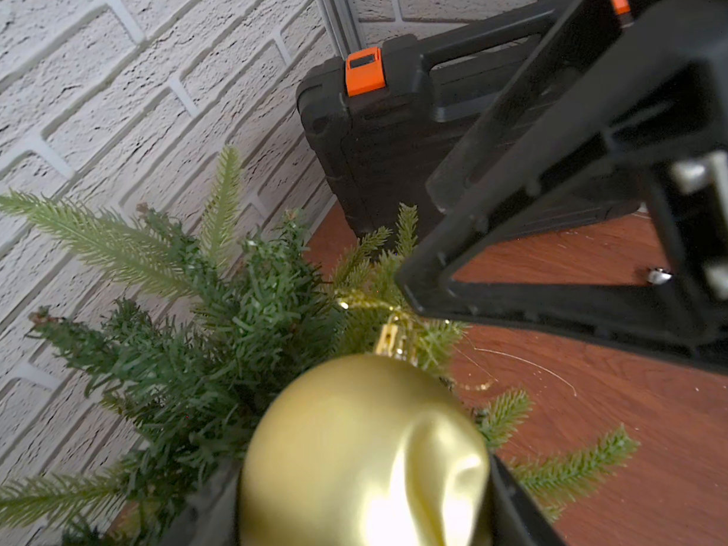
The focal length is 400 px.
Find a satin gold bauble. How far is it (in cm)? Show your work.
Position in the image: (366, 471)
Edge pixels: (242, 470), (488, 470)
Size in the image = 488 - 242 = 246 px
Actual size: about 4.9 cm
Distance = focal length * actual size / size in the image = 400 * 4.9 / 246 = 8.0 cm
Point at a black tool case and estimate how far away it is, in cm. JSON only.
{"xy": [381, 135], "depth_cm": 42.5}
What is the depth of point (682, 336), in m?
0.08
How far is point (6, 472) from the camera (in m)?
0.42
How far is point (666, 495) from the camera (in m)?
0.37
